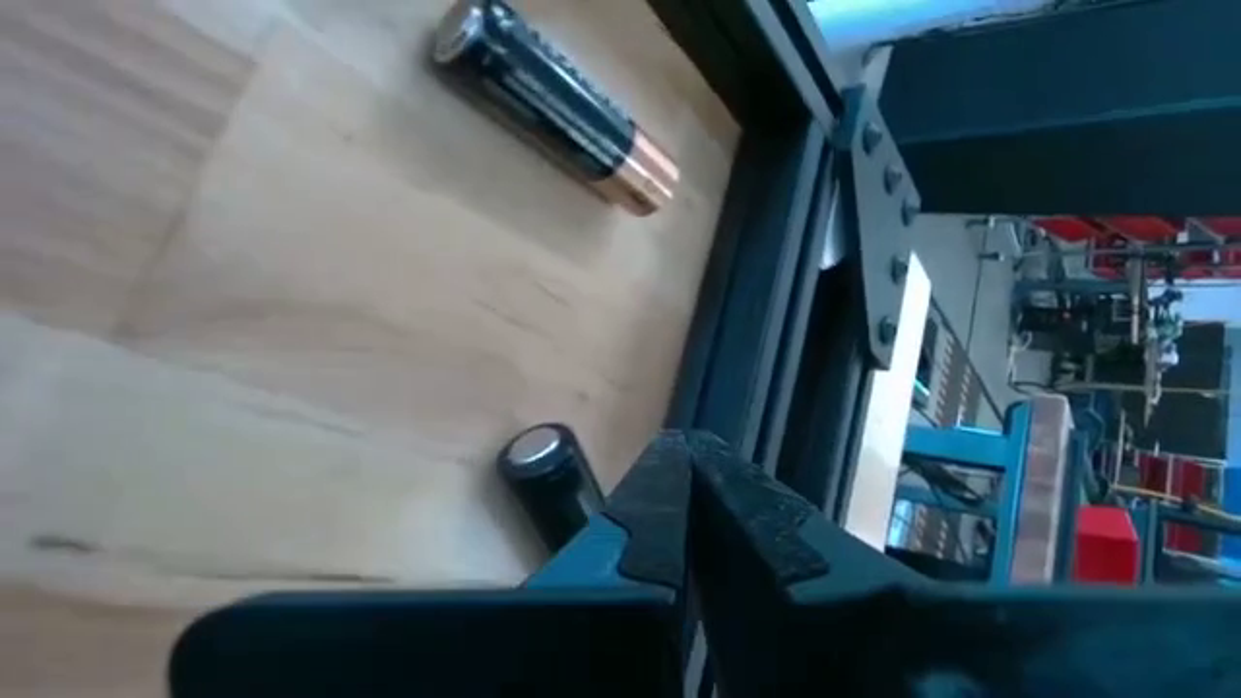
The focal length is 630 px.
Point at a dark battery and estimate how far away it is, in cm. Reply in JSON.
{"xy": [545, 468], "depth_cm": 10.5}
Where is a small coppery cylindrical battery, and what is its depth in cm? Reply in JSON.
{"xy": [493, 55], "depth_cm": 8.9}
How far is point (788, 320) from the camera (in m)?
0.153
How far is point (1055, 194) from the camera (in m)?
2.360
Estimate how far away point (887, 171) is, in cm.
18.1
